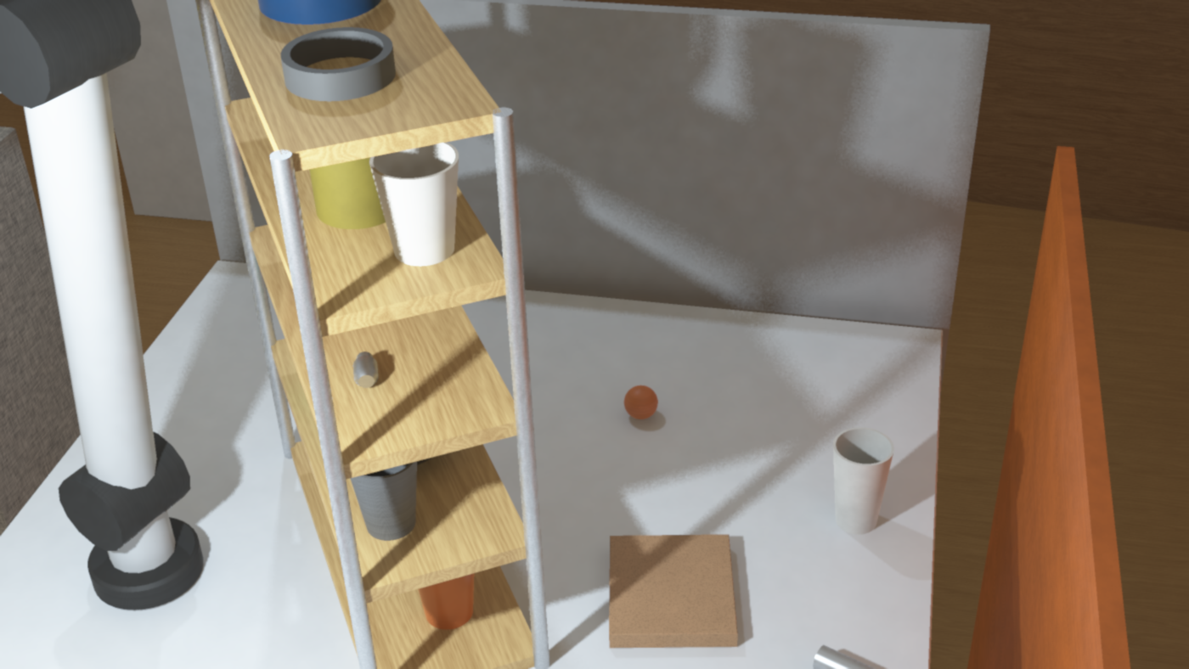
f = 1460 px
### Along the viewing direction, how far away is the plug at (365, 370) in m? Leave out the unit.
1.35

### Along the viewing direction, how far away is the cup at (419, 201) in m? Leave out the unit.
1.21

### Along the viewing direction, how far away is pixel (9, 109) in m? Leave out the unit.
4.67

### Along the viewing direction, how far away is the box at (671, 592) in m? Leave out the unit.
1.56

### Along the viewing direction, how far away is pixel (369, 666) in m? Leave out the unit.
1.41

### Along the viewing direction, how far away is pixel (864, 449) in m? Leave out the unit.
1.65

